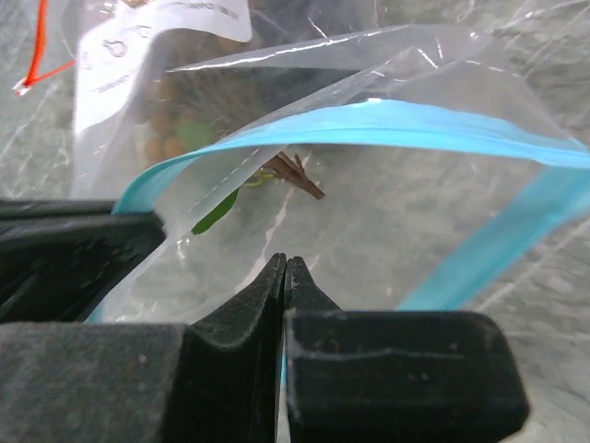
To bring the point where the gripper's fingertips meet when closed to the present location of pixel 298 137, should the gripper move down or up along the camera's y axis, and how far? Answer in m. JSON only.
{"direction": "up", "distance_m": 0.041}

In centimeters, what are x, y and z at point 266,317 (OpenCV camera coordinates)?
(-0.8, 2.2, 8.3)

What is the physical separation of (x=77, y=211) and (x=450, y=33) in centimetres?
20.9

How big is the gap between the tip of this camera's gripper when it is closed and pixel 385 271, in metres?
0.076

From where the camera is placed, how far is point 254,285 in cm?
10.7

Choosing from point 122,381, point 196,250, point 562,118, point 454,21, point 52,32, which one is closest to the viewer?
point 122,381

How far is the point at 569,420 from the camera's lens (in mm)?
161

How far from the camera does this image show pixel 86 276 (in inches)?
4.73

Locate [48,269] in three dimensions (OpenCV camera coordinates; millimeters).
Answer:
(-77, 15, 108)

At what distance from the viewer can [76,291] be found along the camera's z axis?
121 mm

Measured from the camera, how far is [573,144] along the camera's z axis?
173 millimetres

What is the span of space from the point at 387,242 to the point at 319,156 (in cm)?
7.0

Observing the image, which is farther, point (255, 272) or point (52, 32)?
point (52, 32)

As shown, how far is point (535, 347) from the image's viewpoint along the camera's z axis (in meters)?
0.169

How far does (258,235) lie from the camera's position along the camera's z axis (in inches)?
9.61

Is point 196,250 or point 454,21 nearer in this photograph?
point 454,21

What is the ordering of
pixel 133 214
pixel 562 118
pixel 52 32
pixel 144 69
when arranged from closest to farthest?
pixel 133 214
pixel 144 69
pixel 562 118
pixel 52 32

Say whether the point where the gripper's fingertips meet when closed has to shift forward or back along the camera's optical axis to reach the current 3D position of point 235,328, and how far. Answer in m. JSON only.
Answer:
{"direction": "back", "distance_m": 0.075}

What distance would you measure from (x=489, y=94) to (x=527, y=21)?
4.3 cm

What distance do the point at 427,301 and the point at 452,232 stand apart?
0.039 metres

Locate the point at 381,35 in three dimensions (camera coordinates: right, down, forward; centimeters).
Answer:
(4.9, -11.2, 22.1)

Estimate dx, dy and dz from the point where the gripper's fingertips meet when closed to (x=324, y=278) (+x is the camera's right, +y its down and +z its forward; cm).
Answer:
(1.7, 1.9, 7.0)

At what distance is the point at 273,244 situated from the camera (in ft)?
0.783

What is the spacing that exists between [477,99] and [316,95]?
9.2 cm

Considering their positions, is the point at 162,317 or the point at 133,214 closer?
the point at 133,214

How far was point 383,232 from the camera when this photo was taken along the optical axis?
0.683 feet

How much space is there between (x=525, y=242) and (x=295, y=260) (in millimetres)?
119
